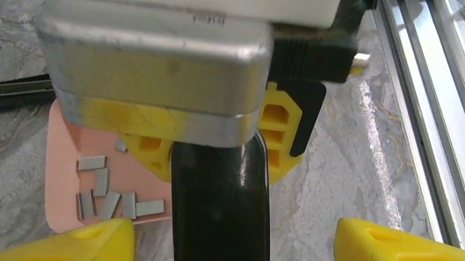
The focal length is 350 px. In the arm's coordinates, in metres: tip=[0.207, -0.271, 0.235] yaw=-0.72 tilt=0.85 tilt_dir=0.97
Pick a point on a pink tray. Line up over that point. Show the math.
Pink tray: pixel (62, 188)
Spot straight below the gripper: (244, 241)
Offset right in the image ≈ -0.180 m
Offset up in the image ≈ 0.049 m
Image right, in the arm's axes = (cos(yaw), sin(yaw)) = (cos(-0.72), sin(-0.72)) = (0.752, -0.659)
Image up, in the arm's axes = (-sin(yaw), cos(yaw)) = (0.659, 0.752)
Move = offset right · image right + offset up · image up = -0.180 · (0.752, -0.659) + 0.049 · (0.659, 0.752) = (-0.103, 0.155) m
Goal = tip + move = (0.207, -0.271) + (-0.103, 0.155) = (0.104, -0.116) m
Distance to move = √((-0.103)² + 0.155²) = 0.186 m
Already lined up (within 0.02 m)? 0.186 ≥ 0.02, so no
